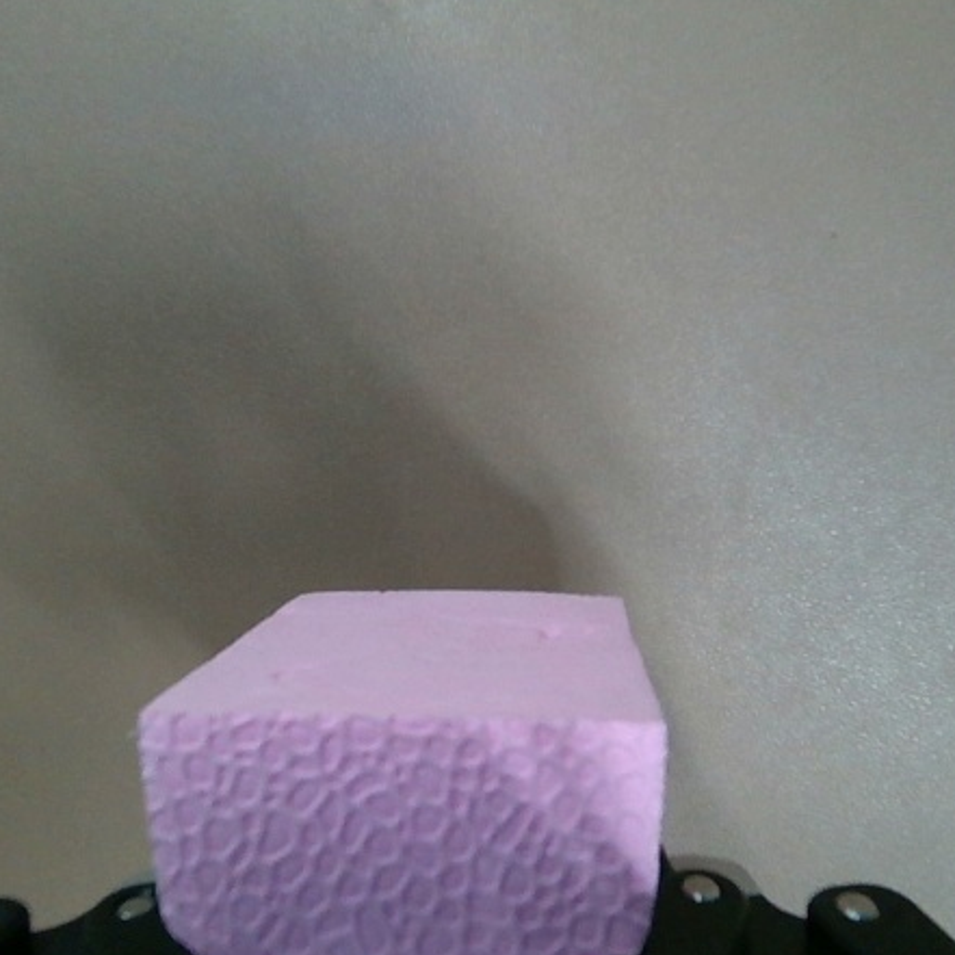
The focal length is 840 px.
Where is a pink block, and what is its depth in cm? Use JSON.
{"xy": [403, 787], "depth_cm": 9.9}
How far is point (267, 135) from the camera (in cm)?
19.4
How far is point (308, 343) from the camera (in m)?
0.199
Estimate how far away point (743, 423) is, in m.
0.192
